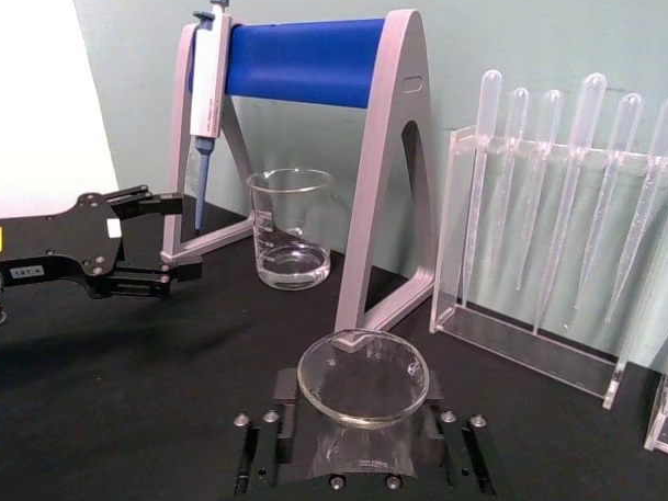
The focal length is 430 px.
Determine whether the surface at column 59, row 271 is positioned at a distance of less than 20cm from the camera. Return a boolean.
False
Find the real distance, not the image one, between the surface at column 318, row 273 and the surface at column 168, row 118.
Just about 45.4cm.
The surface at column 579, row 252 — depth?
About 36.3cm.
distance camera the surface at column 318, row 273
48.3cm.
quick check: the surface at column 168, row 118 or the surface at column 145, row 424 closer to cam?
It looks like the surface at column 145, row 424 is nearer.
